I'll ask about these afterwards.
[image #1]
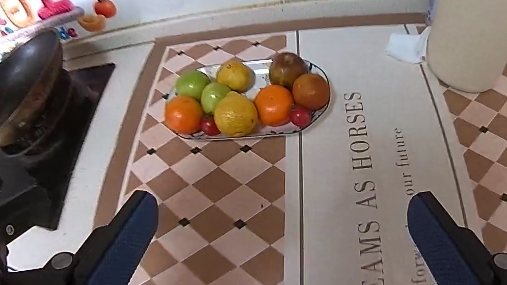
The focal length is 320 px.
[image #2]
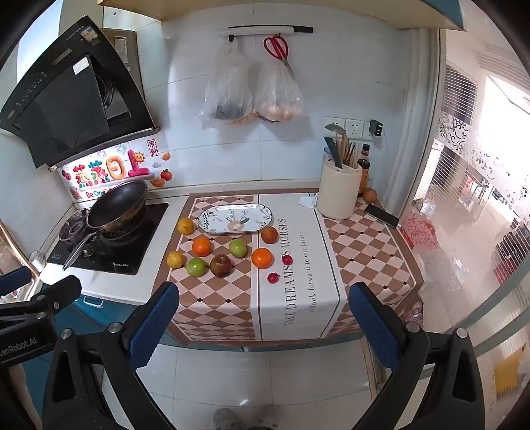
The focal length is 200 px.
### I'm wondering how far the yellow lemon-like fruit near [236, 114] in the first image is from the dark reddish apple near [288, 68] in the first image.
0.116 m

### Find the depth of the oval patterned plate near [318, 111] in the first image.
0.481 m.

